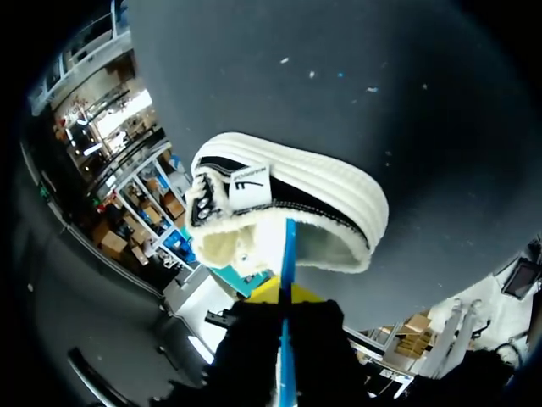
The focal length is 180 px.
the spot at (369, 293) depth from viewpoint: 24 centimeters
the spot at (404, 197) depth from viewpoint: 10 centimeters
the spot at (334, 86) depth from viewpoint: 8 centimeters
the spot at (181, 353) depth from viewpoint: 253 centimeters
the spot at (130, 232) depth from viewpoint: 208 centimeters
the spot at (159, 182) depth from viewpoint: 222 centimeters
